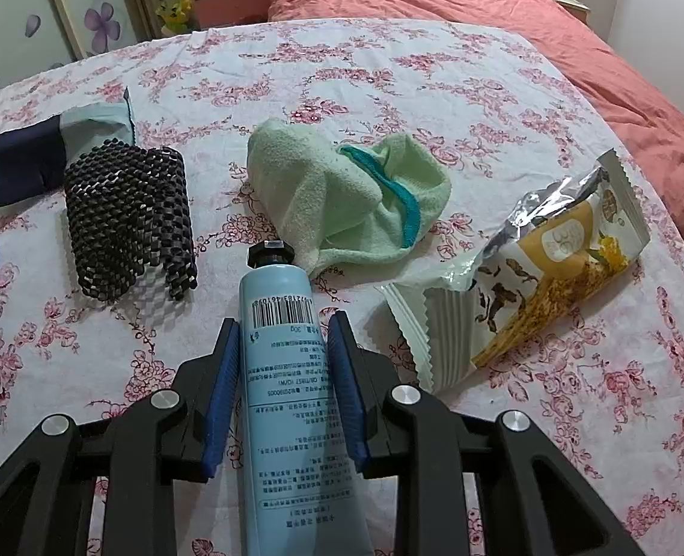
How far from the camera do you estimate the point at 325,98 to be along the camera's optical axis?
0.220 m

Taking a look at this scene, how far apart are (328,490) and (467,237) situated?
0.388ft

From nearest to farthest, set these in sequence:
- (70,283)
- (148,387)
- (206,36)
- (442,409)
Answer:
(442,409) → (148,387) → (70,283) → (206,36)

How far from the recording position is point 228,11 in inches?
57.80

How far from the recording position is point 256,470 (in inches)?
3.52

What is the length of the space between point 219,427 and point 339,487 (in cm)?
3.7

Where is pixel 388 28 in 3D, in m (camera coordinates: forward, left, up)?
(0.296, -0.053, 0.234)

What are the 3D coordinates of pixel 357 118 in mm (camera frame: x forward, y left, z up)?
(207, -11, 94)

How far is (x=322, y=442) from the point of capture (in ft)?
0.311

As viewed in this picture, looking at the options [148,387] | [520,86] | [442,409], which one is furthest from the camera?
[520,86]

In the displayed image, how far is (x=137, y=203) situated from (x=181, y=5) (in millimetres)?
2099

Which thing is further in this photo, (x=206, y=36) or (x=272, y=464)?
(x=206, y=36)

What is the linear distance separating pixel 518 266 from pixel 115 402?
0.505 ft

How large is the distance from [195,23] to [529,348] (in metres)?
2.211

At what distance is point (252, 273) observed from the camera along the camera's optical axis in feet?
0.402

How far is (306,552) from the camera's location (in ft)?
0.250

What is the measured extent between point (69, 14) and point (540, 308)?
70.10 inches

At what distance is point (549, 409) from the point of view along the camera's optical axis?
11.8cm

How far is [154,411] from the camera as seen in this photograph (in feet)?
0.227

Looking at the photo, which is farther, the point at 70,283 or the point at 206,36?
the point at 206,36

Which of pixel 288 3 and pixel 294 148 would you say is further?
pixel 288 3

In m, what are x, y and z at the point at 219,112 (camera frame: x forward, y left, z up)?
(0.212, 0.077, 0.106)

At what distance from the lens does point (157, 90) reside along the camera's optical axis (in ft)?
0.770
